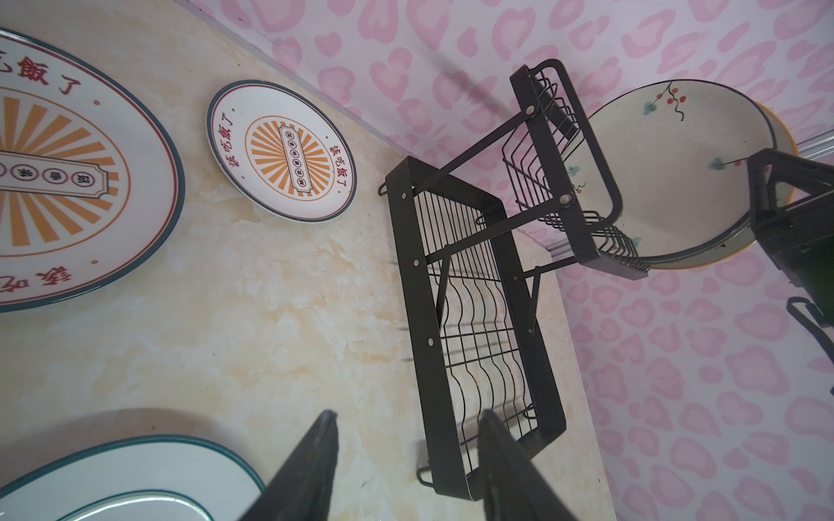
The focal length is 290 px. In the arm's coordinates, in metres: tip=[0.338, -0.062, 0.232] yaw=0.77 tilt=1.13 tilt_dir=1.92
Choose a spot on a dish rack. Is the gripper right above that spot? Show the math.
Dish rack: at (482, 364)
Spot straight below the gripper: (224, 433)
Gap right in the image ≈ 0.364 m
Gap up in the image ≈ 0.094 m
Image right, in the arm's axes = (cos(yaw), sin(yaw)) = (cos(0.77), sin(0.77)) = (0.718, 0.696)
Image up, in the arm's axes = (-sin(yaw), cos(yaw)) = (-0.696, 0.718)
Move = gap right × image right + gap up × image up = 0.364 × (0.718, 0.696) + 0.094 × (-0.696, 0.718) = (0.196, 0.321) m
Target = tip + move = (0.338, -0.062) + (0.196, 0.321) = (0.534, 0.259) m
Length of the move = √(0.196² + 0.321²) = 0.376 m
Lined up (within 0.02 m)? 0.376 ≥ 0.02, so no
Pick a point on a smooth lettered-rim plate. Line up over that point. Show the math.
Smooth lettered-rim plate: at (279, 147)
Spot straight below the gripper: (224, 433)
Gap right in the image ≈ -0.018 m (measured parallel to the ground, though from here the point appears right of the landing spot)
Gap up in the image ≈ 0.289 m
Image right, in the arm's axes = (cos(yaw), sin(yaw)) = (cos(0.77), sin(0.77)) = (0.718, 0.696)
Image up, in the arm's axes = (-sin(yaw), cos(yaw)) = (-0.696, 0.718)
Move = gap right × image right + gap up × image up = -0.018 × (0.718, 0.696) + 0.289 × (-0.696, 0.718) = (-0.214, 0.195) m
Target = tip + move = (0.338, -0.062) + (-0.214, 0.195) = (0.124, 0.133) m
Length of the move = √((-0.214)² + 0.195²) = 0.290 m
Already lined up (within 0.02 m)? 0.290 ≥ 0.02, so no
